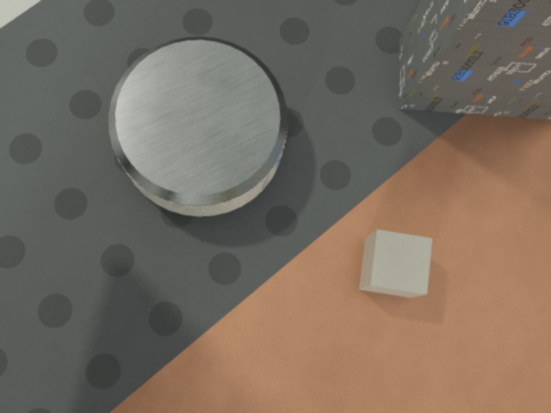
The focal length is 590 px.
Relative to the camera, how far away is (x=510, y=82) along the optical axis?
282 mm

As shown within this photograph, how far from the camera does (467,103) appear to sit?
310 mm

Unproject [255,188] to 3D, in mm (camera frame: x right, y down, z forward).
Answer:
(-10, -9, 281)

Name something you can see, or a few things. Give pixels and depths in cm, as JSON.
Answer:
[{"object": "block", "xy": [396, 264], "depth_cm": 27.8}]

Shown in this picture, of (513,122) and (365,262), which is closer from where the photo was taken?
(365,262)

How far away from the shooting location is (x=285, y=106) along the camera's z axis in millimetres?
285

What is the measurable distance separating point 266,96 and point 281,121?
1.4 cm

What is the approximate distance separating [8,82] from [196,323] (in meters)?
0.16

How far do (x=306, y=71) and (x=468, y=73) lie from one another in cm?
8.8

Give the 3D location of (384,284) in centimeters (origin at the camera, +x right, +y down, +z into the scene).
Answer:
(5.1, 3.6, 27.5)

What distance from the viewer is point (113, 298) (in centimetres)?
29.3

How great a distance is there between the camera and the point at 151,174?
0.27 meters

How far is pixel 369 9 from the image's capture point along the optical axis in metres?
0.34

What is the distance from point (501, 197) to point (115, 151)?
0.657 feet

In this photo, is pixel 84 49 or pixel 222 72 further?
pixel 84 49

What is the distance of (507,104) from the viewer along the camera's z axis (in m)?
0.31

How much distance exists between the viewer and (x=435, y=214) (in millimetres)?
312

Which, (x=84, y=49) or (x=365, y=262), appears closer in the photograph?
(x=365, y=262)
